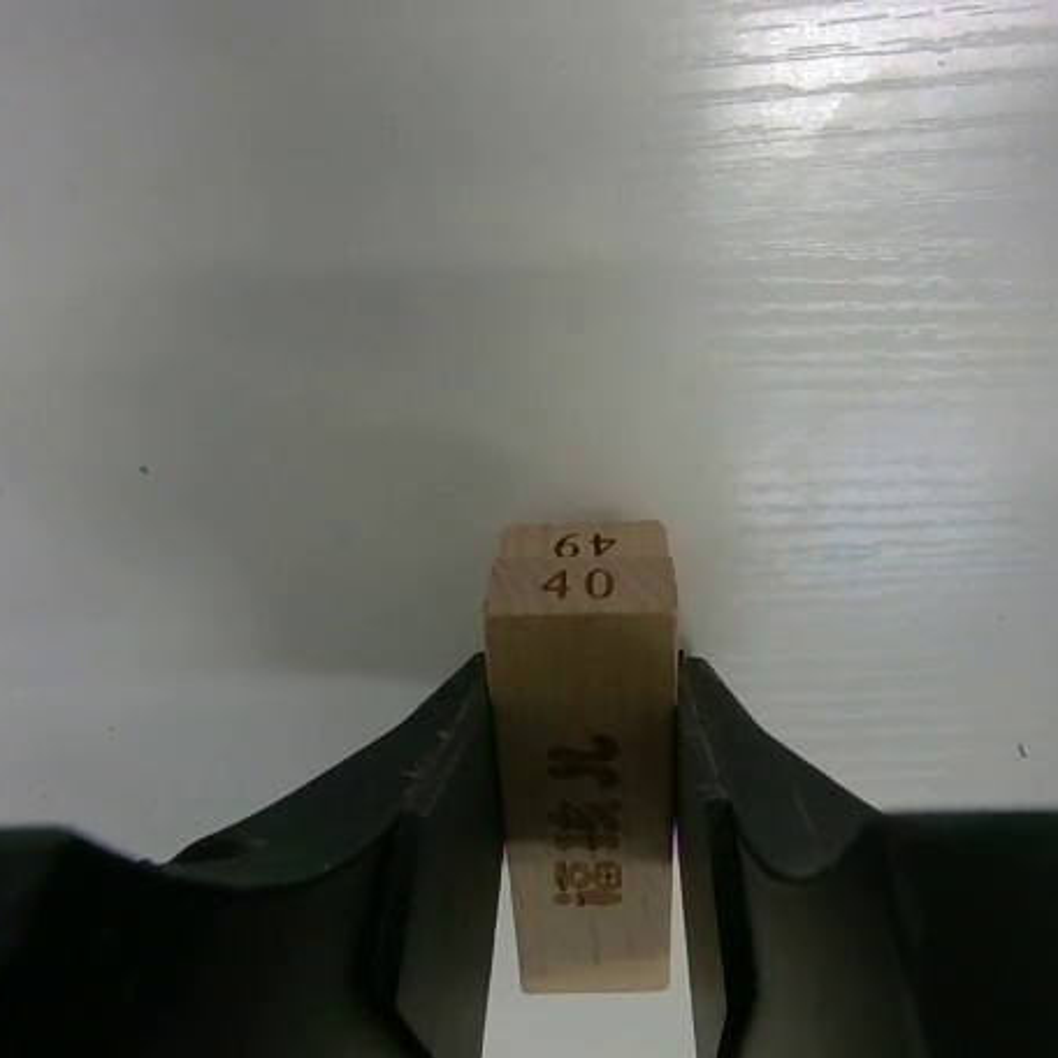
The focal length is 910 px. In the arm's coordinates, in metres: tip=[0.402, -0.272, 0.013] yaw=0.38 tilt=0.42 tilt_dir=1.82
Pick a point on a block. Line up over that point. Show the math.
Block: at (583, 627)
Going straight down, the gripper lands at: (589, 671)
Error right in the image ≈ -0.001 m
Error up in the image ≈ 0.022 m
Image right, in the arm's axes = (cos(yaw), sin(yaw)) = (cos(0.38), sin(0.38)) = (0.929, 0.371)
Image up, in the arm's axes = (-sin(yaw), cos(yaw)) = (-0.371, 0.929)
Move = error right × image right + error up × image up = -0.001 × (0.929, 0.371) + 0.022 × (-0.371, 0.929) = (-0.009, 0.020) m
Target = tip + move = (0.402, -0.272) + (-0.009, 0.020) = (0.393, -0.252) m
Length of the move = √((-0.009)² + 0.020²) = 0.022 m
Lined up before moving (within 0.02 m)? 0.022 ≥ 0.02, so no
